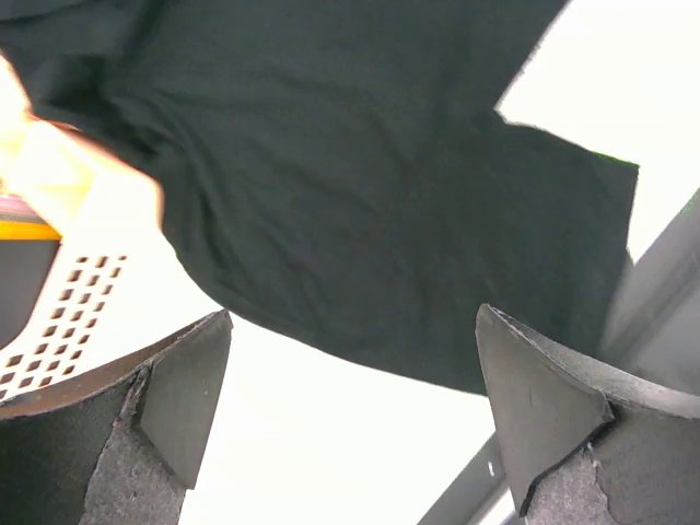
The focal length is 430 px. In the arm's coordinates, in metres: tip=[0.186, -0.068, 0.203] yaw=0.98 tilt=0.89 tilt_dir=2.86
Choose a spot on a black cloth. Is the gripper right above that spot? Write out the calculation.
Black cloth: at (356, 201)
Spot straight below the gripper: (443, 277)
Offset right in the image ≈ -0.070 m
Offset up in the image ≈ 0.060 m
Image right, in the arm's axes = (cos(yaw), sin(yaw)) = (cos(0.98), sin(0.98)) = (0.557, 0.830)
Image up, in the arm's axes = (-sin(yaw), cos(yaw)) = (-0.830, 0.557)
Move = offset right · image right + offset up · image up = -0.070 · (0.557, 0.830) + 0.060 · (-0.830, 0.557) = (-0.089, -0.025) m
Goal = tip + move = (0.186, -0.068) + (-0.089, -0.025) = (0.097, -0.093) m
Distance to move = √((-0.089)² + (-0.025)²) = 0.092 m
Lined up (within 0.02 m)? 0.092 ≥ 0.02, so no
